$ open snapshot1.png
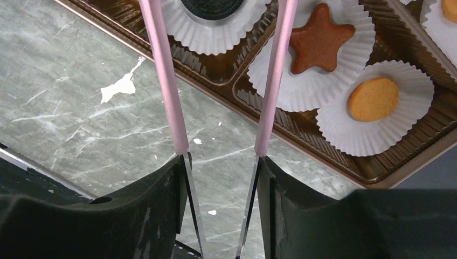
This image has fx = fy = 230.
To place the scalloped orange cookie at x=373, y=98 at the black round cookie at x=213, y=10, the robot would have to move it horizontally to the left in the image.
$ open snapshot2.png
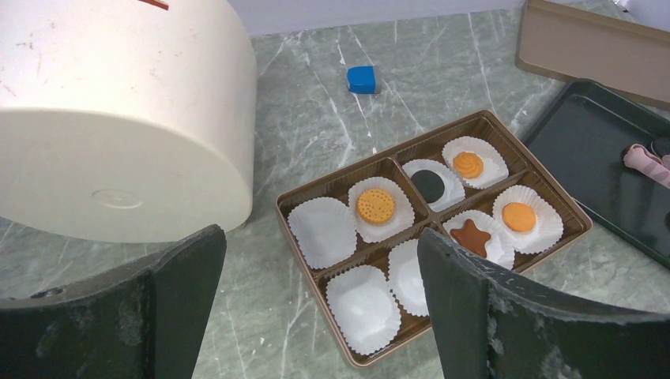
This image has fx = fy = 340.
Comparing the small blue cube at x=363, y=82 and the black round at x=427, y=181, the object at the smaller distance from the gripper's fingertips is the black round.
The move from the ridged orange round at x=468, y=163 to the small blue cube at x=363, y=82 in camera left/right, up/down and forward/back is 14 cm left, 13 cm up and 6 cm forward.
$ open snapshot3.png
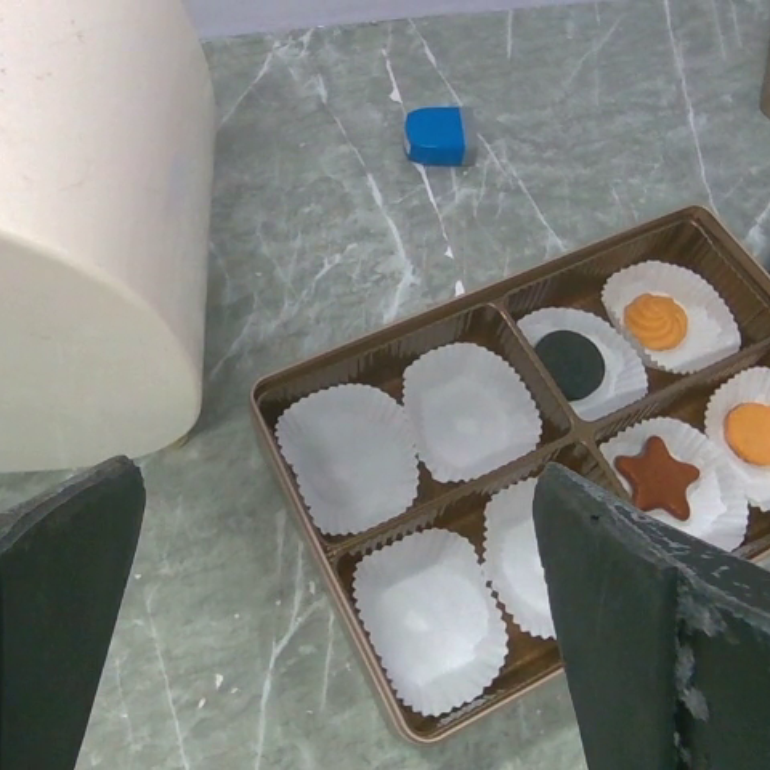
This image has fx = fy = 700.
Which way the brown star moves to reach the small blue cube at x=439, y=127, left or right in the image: left.
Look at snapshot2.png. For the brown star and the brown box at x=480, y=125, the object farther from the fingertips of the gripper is the brown box.
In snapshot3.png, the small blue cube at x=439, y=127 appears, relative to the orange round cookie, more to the left.
